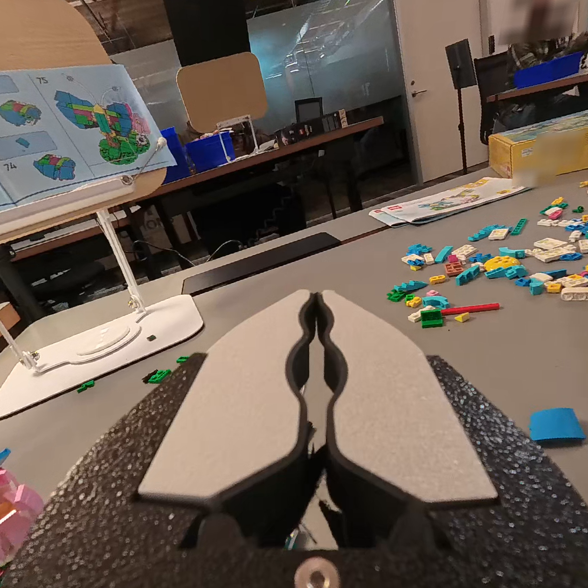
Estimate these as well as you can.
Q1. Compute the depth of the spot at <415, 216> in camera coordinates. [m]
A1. 0.565 metres.

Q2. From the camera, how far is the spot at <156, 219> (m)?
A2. 2.061 metres.

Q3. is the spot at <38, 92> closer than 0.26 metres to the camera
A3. No.

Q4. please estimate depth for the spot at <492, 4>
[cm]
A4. 382.6 centimetres.

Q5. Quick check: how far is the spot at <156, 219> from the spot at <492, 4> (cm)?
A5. 404.5 centimetres.

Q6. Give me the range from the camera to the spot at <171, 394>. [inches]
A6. 3.3 inches.

